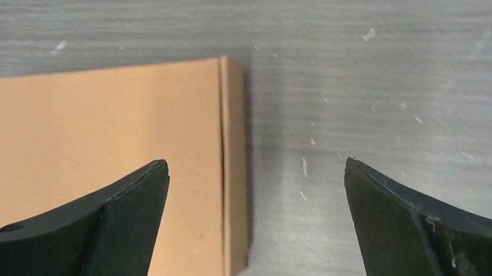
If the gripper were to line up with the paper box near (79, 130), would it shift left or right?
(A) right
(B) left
B
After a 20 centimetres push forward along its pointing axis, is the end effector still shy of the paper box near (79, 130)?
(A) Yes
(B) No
B
